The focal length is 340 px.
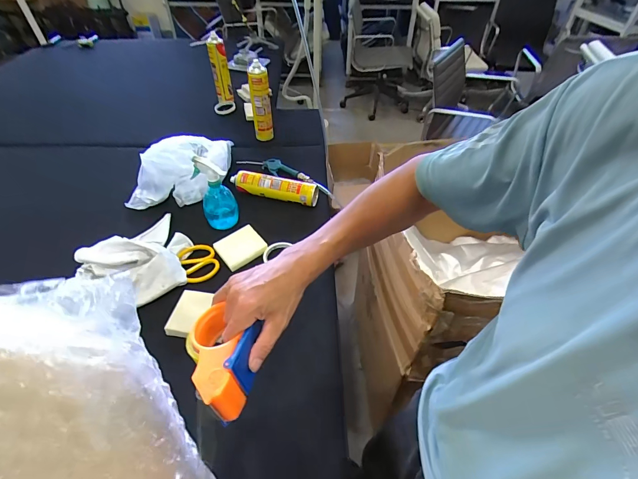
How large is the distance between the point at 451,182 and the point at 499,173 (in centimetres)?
6.8

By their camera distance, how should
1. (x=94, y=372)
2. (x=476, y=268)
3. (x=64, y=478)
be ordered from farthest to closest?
(x=476, y=268), (x=64, y=478), (x=94, y=372)

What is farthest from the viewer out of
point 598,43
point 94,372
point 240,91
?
point 598,43

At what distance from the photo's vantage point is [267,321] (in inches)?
16.31

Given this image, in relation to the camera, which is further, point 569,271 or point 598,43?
point 598,43

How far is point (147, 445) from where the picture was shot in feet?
0.783

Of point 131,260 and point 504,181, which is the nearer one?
point 504,181

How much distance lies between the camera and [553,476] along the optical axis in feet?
0.799

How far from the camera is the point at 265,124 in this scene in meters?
1.188

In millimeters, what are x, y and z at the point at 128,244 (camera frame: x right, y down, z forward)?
(-460, 12, 817)

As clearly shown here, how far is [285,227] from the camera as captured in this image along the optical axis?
1076mm

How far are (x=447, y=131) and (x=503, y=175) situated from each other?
5.569 feet

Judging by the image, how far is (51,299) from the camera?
207mm

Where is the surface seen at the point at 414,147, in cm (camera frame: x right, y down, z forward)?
(30.2, -28.9, 106.5)

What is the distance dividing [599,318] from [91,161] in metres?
1.412

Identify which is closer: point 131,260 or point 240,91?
point 131,260

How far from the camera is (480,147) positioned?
1.185ft

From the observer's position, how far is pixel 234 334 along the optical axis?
40.3cm

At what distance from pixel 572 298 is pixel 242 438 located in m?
0.536

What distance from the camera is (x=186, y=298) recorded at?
73.7cm

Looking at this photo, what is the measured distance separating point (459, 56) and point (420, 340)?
1.547 metres

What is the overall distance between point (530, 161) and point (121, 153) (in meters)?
1.276

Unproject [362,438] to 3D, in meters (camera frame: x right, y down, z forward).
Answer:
(0.166, 0.751, 1.274)
